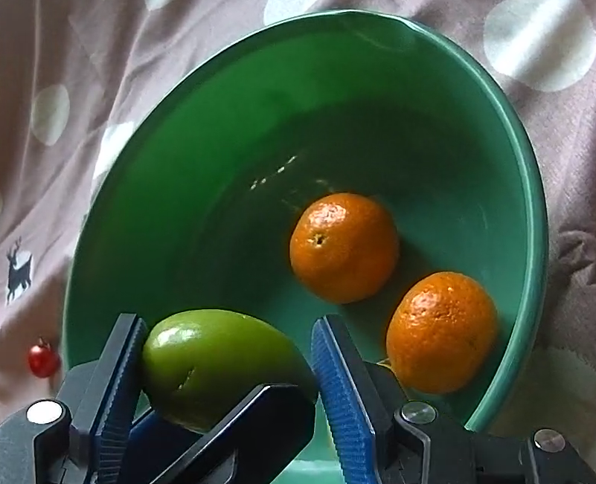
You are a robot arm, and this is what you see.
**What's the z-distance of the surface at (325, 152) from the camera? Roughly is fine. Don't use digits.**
Two hundred thirty millimetres

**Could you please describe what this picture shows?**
A gripper with blue-padded jaws is around a green fruit at a green bowl holding two orange citrus fruits, all against a pale pinkish cloth with light spots.

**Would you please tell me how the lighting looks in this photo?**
The lighting is rather dim and uneven, with bright highlights on the fruit and shadow inside the bowl.

